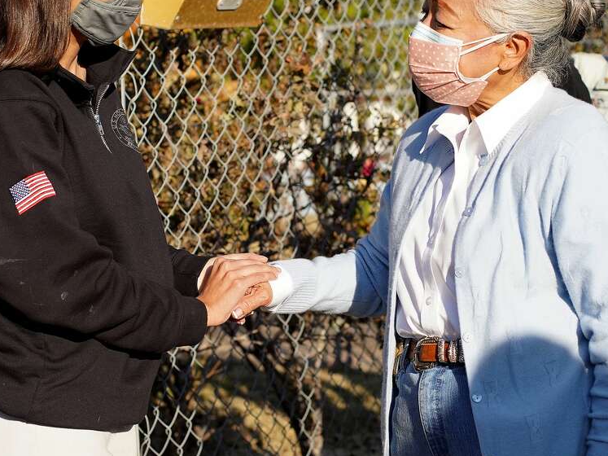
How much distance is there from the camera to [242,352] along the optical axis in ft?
14.0

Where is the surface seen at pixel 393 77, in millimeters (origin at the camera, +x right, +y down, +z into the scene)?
(451, -759, 4968)

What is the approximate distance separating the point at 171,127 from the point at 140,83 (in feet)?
0.96

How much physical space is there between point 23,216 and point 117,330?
0.34 m

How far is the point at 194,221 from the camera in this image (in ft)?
12.6

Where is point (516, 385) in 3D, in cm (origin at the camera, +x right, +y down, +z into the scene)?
(46, 34, 218)

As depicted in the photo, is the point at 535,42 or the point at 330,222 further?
the point at 330,222

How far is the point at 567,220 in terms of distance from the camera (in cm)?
208

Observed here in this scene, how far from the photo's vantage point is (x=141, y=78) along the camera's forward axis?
3345 millimetres

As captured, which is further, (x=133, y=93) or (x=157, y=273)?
(x=133, y=93)

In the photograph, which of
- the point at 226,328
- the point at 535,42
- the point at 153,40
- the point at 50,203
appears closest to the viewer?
the point at 50,203

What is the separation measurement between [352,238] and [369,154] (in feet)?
1.28

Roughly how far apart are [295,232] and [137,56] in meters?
1.19

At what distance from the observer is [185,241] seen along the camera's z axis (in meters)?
3.80

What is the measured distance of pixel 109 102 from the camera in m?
2.42

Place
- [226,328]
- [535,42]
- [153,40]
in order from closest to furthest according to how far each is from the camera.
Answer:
[535,42] < [153,40] < [226,328]

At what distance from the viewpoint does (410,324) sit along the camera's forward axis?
2.36 meters

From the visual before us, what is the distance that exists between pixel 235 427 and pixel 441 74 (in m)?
3.04

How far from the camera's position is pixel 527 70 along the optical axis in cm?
233

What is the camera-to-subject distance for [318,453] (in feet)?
14.8

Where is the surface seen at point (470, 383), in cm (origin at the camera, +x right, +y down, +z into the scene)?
(36, 34, 218)

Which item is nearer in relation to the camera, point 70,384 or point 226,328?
point 70,384

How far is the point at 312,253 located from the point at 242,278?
5.38 ft
